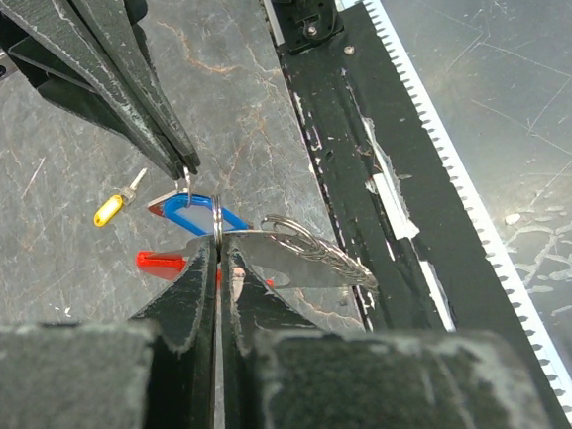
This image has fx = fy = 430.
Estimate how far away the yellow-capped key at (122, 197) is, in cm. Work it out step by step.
Actual size: about 7.6 cm
Edge pixels: (94, 222), (139, 183)
Size in the image = sqrt((139 - 94)^2 + (222 - 183)^2) = 60 px
Distance = focal length * actual size / size in the image = 430 * 7.6 / 60 = 54.5 cm
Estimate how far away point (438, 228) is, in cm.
38.5
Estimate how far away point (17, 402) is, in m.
0.03
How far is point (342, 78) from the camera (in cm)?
48.2
